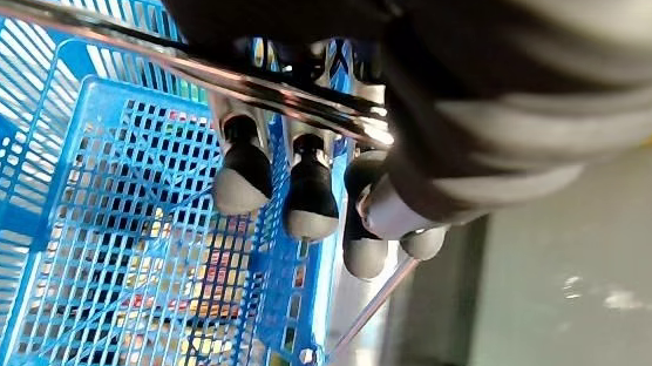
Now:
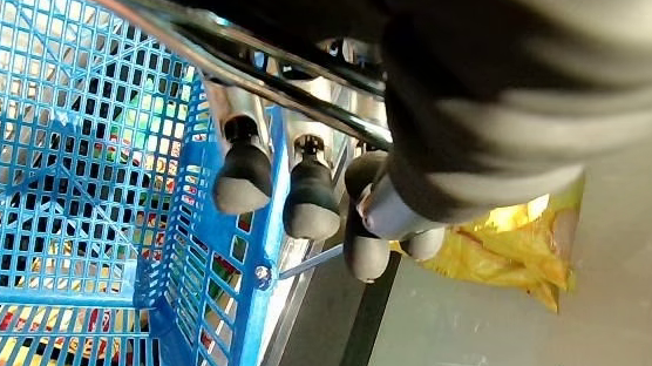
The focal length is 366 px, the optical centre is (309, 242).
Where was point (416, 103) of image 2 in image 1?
on the gripper
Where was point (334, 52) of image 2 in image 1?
moved
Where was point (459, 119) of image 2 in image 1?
on the gripper
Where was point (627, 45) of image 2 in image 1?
on the gripper
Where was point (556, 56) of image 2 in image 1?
on the gripper
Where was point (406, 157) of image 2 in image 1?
on the gripper
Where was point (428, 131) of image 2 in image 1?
on the gripper
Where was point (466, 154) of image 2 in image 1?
on the gripper
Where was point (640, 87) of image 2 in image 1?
on the gripper
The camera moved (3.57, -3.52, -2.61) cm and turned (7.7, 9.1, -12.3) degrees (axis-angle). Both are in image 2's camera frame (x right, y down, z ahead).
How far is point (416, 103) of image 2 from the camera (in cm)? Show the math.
Same point in image 1: it moves with the camera, so can't triangulate
Depth by eye ≈ 6.3 cm
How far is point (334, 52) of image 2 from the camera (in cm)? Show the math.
Same point in image 1: it moved, so can't triangulate
Depth by eye ≈ 9.4 cm
